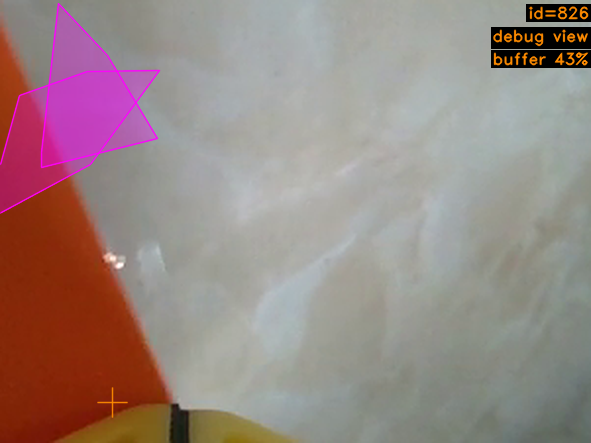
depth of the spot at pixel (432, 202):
5 inches
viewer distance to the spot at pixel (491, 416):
7 inches
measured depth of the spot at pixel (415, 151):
5 inches
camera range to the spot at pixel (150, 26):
3 inches
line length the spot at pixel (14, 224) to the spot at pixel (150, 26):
1 inch
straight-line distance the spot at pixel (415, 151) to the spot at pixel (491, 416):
3 inches
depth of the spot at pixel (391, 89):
5 inches
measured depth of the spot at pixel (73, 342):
3 inches
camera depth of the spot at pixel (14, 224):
3 inches
